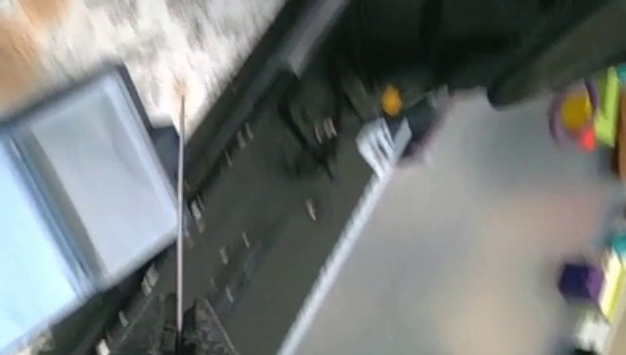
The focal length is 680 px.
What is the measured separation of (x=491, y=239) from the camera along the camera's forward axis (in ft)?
2.175

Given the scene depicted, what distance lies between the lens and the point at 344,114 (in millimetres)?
499

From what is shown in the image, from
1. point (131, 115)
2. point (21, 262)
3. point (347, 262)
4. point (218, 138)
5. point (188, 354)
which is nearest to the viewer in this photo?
point (188, 354)

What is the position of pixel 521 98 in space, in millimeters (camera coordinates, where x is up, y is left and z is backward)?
(17, -45, -163)

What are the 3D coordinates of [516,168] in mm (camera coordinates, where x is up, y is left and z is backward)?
(7, -190, -697)

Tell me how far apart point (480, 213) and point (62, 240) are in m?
0.419

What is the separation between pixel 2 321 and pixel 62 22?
0.516ft

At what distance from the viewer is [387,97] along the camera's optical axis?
0.531m

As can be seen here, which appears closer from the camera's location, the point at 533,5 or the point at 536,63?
the point at 536,63

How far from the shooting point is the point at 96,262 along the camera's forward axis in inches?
13.53

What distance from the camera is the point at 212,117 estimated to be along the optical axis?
0.421 metres

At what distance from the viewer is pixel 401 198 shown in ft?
1.840

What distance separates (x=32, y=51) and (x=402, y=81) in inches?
10.28

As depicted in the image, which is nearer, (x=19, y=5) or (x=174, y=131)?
(x=19, y=5)

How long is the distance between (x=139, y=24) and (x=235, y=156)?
102 mm

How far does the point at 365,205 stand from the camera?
524mm

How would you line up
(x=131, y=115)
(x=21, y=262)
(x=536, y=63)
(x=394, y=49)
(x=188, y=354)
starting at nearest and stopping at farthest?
(x=188, y=354) → (x=536, y=63) → (x=21, y=262) → (x=131, y=115) → (x=394, y=49)

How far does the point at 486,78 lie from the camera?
0.424 m

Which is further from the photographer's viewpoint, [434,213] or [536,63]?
[434,213]

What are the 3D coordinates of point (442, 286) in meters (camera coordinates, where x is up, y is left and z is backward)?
(-0.094, -0.108, -0.605)

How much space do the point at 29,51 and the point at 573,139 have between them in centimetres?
61.4

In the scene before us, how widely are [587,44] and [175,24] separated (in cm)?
28.7

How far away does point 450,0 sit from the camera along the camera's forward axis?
42.7 centimetres
